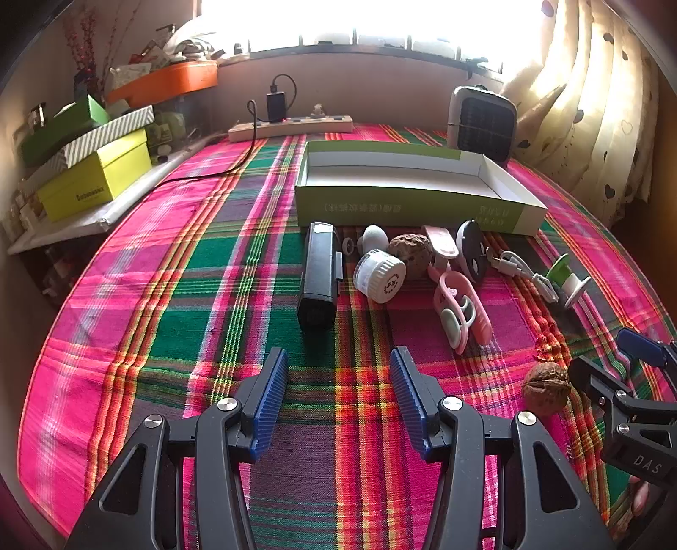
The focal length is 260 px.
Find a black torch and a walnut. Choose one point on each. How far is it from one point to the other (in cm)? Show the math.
Black torch: at (320, 275), depth ≈ 13.3 cm
Walnut: at (411, 253), depth ≈ 14.8 cm
Difference in the image plane ≈ 5.4 cm
Depth difference = 14.8 - 13.3 = 1.5 cm
Total distance = √(difference in the image plane² + depth difference²) = √(5.4² + 1.5²) = 5.6 cm
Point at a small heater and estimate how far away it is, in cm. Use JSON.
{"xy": [482, 121], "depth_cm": 30.2}
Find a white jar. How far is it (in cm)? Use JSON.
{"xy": [380, 275], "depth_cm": 13.6}
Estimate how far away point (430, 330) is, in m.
0.14
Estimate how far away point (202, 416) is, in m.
0.07
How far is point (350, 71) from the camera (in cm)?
48.8
